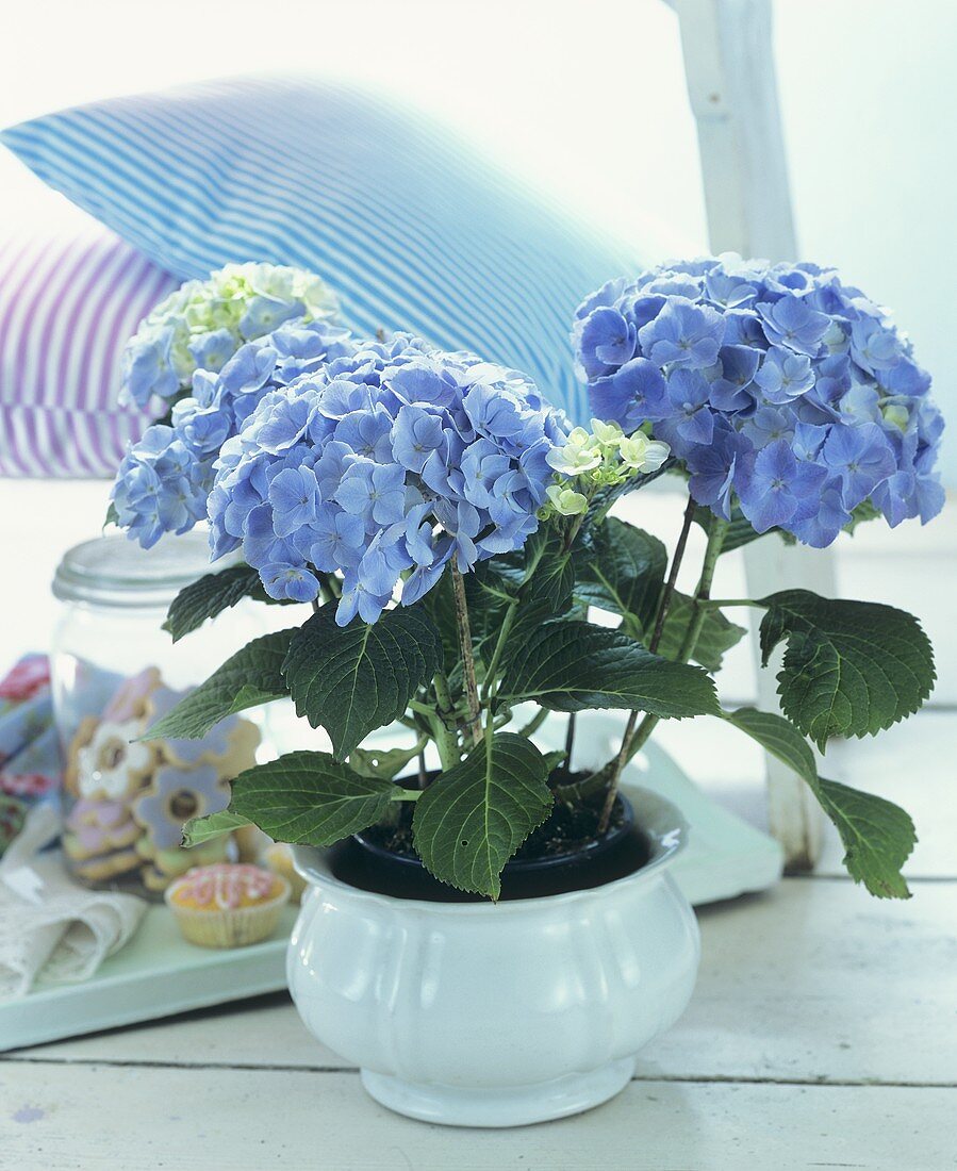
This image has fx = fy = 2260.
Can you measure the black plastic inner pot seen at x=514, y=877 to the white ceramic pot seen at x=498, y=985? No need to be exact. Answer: 5 cm
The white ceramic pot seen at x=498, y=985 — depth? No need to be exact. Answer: 108 cm
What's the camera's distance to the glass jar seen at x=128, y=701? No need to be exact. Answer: 144 cm
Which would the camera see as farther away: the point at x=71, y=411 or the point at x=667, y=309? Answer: the point at x=71, y=411
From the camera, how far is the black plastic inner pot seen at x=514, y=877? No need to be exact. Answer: 109 cm
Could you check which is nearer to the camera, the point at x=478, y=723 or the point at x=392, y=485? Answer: the point at x=392, y=485
